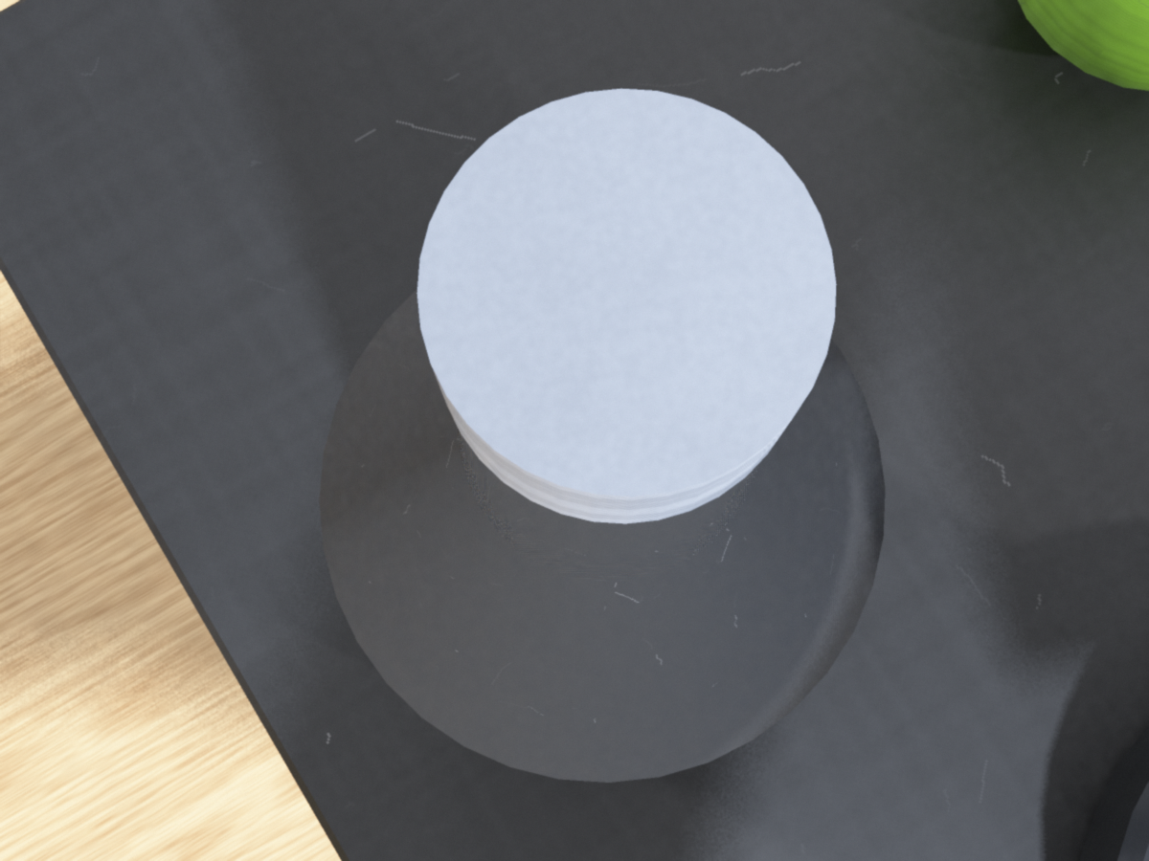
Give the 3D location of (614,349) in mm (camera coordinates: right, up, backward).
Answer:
(3, 6, -129)

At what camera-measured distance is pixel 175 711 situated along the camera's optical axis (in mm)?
1026

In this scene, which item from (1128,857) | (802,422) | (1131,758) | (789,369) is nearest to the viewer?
(789,369)

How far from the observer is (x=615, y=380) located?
0.422 feet

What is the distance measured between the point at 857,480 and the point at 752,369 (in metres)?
0.104

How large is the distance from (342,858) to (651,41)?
0.211 m

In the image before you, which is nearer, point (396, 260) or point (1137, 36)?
point (1137, 36)

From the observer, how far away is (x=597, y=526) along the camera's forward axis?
15.2 centimetres

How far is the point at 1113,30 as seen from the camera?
0.400 meters

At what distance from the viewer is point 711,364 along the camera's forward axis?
129mm

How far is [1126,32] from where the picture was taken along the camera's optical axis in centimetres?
39.8

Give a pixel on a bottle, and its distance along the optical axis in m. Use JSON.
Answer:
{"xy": [611, 404], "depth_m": 0.128}

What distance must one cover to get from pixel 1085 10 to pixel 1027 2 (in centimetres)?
1.9

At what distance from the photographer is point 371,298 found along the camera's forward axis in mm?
438

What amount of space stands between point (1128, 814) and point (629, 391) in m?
0.299

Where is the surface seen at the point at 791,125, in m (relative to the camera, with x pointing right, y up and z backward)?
(0.053, 0.075, -0.446)

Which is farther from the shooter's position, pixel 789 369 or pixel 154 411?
pixel 154 411

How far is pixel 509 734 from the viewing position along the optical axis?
0.229 meters
